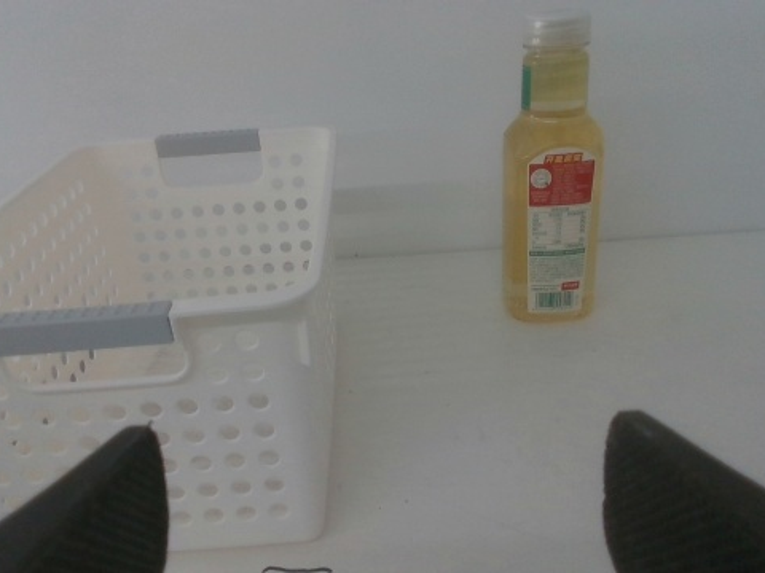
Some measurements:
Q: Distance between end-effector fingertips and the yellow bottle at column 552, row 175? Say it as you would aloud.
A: thirty-six centimetres
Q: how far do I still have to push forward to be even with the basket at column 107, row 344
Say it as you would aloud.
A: fifteen centimetres
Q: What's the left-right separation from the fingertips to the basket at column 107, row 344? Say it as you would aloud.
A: left by ten centimetres
